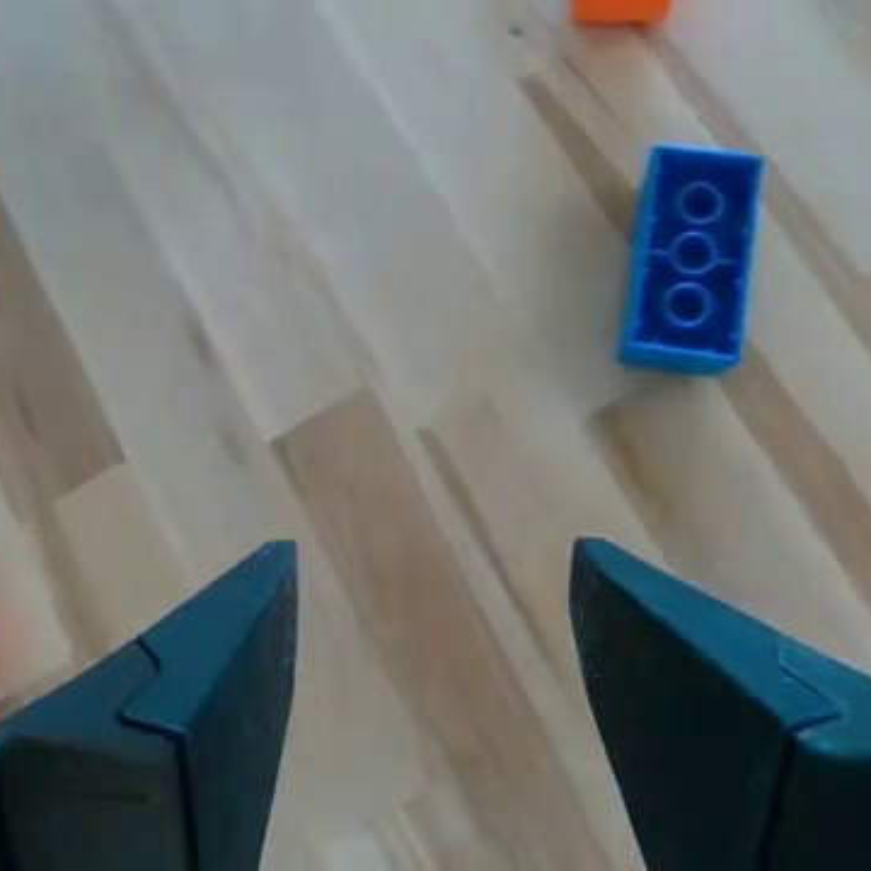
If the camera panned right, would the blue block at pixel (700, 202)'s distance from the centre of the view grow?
no

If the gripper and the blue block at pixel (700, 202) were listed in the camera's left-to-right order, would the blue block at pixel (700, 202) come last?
yes

